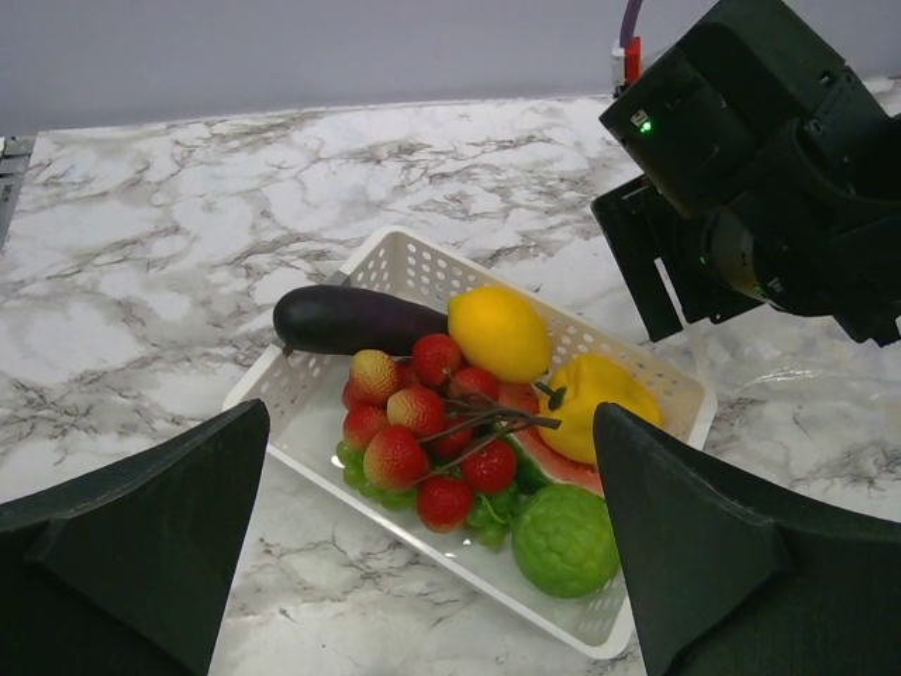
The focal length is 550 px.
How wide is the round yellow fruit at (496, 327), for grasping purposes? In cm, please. 6.1 centimeters
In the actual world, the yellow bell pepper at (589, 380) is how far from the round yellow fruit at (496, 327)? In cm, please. 7.9 centimeters
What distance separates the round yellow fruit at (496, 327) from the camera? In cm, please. 40.4 centimeters
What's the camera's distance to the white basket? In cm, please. 44.1 centimeters
